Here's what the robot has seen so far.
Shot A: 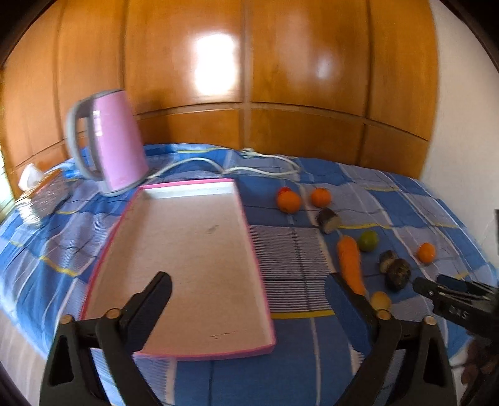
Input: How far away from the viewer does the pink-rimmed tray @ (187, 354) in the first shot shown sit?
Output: Approximately 11.1 cm
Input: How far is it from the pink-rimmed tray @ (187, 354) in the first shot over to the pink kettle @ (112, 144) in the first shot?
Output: Approximately 39.3 cm
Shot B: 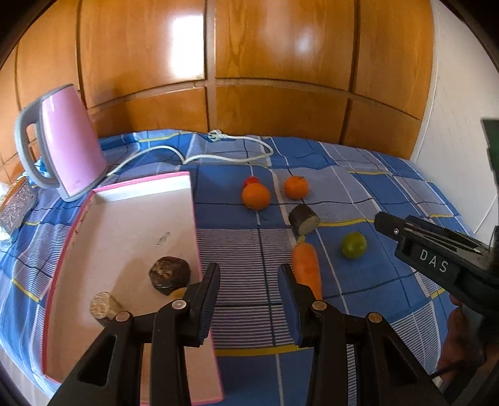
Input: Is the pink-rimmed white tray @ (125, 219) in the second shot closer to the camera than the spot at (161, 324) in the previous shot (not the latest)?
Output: No
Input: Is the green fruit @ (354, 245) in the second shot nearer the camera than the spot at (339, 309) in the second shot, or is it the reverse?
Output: The spot at (339, 309) in the second shot
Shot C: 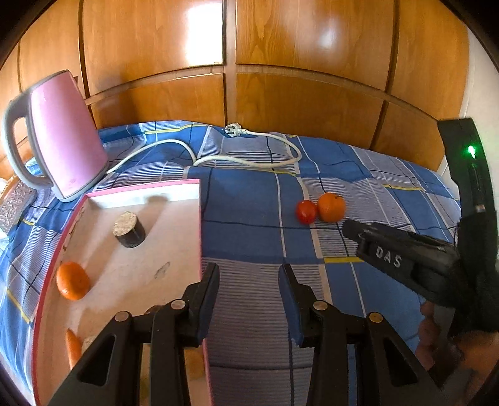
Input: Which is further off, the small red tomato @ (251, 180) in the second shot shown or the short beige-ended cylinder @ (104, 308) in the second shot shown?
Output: The small red tomato
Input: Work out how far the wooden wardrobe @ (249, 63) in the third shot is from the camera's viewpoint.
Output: Approximately 29.1 cm
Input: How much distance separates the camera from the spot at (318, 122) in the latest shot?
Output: Approximately 38.2 cm
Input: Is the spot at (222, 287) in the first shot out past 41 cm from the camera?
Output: No
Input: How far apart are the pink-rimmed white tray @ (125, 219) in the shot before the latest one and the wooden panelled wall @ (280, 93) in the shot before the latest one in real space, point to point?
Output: Approximately 43.5 cm
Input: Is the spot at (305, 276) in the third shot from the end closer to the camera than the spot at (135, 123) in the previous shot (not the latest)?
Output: Yes
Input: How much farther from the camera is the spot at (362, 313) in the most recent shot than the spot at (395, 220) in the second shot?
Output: 2.2 cm
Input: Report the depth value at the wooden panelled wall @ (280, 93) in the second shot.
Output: Approximately 40.0 cm
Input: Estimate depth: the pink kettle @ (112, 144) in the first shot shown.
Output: Approximately 30.0 cm
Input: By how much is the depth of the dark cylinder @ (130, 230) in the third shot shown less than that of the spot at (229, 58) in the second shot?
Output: 15.8 cm
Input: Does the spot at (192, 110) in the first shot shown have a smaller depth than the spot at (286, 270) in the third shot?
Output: No
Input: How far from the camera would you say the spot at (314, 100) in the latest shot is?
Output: Approximately 34.3 cm
